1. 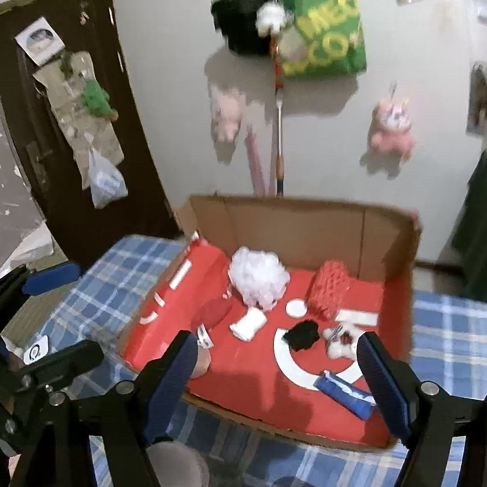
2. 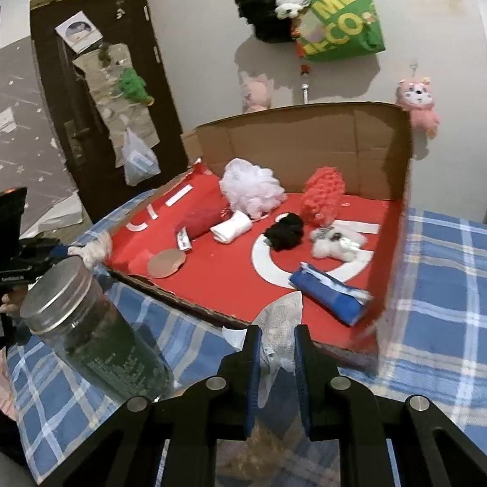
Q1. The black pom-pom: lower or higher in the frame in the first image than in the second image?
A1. lower

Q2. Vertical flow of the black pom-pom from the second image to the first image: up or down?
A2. down

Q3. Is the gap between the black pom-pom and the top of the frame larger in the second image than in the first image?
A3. no

